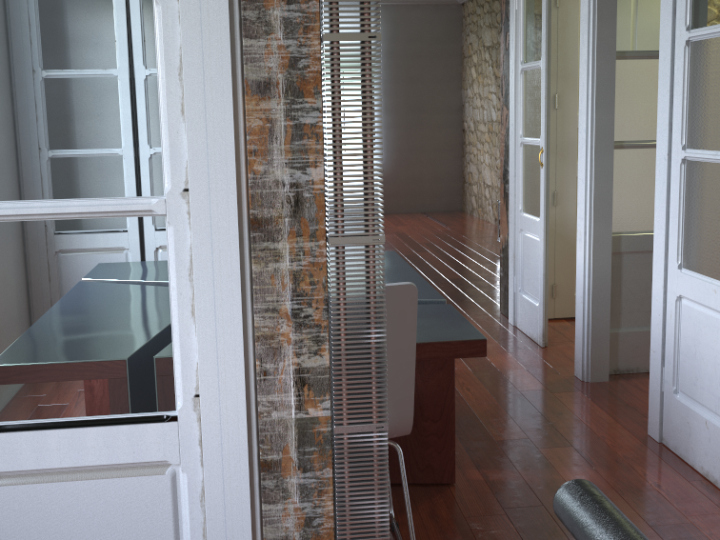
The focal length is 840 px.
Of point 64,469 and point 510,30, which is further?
point 510,30

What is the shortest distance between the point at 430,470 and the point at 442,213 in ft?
27.7

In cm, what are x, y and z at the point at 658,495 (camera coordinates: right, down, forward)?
(104, 79, 297)

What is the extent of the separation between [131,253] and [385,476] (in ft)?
2.29

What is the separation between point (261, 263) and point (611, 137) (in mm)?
2762

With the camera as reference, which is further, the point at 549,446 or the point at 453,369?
the point at 549,446

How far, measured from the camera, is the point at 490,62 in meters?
9.92

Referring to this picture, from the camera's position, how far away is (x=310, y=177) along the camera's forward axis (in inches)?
66.1

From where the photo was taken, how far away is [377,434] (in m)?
1.77

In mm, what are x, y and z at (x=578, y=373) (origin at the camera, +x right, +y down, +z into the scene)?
(1100, 521, 4264)

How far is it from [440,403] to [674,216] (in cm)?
115

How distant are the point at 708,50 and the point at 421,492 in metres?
1.86

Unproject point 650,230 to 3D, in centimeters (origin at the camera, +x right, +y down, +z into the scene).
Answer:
(146, -20, 422)

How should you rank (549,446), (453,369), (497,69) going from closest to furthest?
1. (453,369)
2. (549,446)
3. (497,69)

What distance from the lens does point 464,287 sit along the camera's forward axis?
21.5ft

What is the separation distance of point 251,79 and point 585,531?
1191 mm

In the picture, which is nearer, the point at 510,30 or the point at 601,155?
the point at 601,155

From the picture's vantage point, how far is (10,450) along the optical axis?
1727mm

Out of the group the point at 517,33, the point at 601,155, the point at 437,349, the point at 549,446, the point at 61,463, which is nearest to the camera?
the point at 61,463

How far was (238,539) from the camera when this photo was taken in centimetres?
181

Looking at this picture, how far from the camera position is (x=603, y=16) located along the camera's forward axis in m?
3.89

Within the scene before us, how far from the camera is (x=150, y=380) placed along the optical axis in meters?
1.75

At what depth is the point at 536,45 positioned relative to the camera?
4.71m
